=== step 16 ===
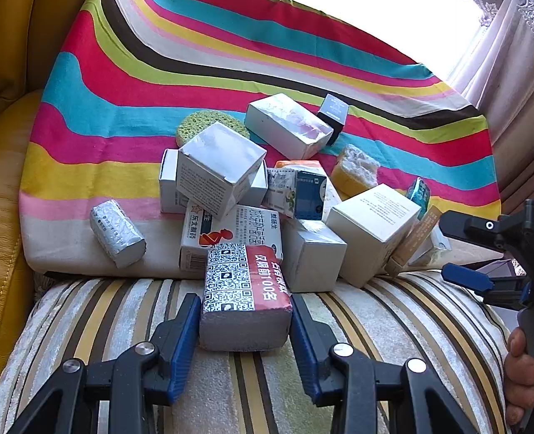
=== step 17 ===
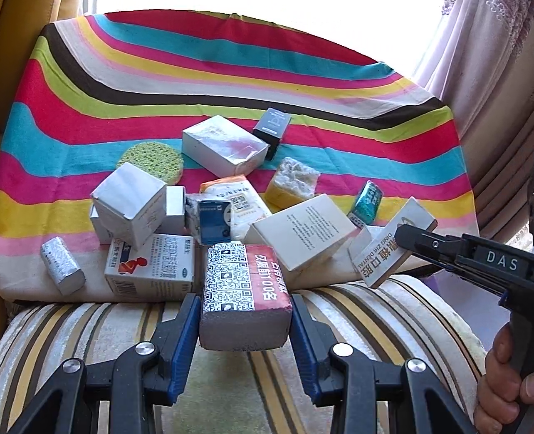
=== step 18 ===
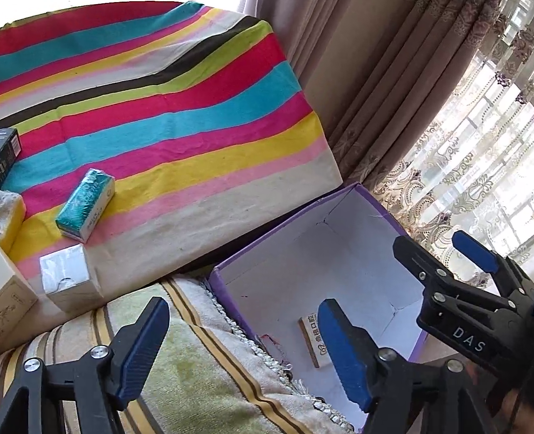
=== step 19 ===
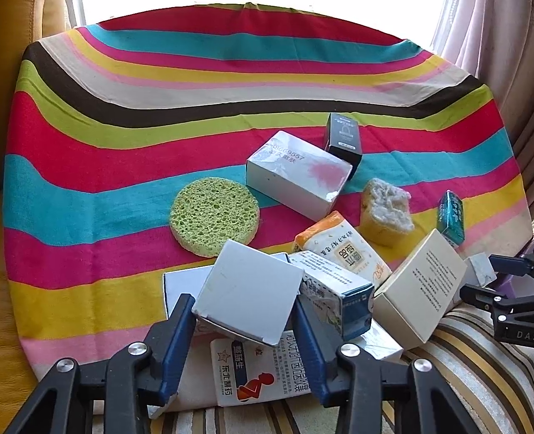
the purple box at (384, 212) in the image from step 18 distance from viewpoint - 39.8 cm
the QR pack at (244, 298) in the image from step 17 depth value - 10.5 cm
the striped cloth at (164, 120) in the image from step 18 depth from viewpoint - 33.7 cm
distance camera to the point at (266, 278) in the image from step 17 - 11.9 cm
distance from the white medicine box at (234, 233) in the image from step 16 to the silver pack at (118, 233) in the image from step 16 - 8.1 cm
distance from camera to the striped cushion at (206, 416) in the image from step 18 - 9.7 cm
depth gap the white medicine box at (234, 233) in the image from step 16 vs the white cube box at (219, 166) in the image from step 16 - 2.7 cm
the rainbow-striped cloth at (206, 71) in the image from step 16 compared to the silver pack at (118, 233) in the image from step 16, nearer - the silver pack
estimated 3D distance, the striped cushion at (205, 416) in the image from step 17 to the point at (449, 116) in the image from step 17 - 70.8 cm
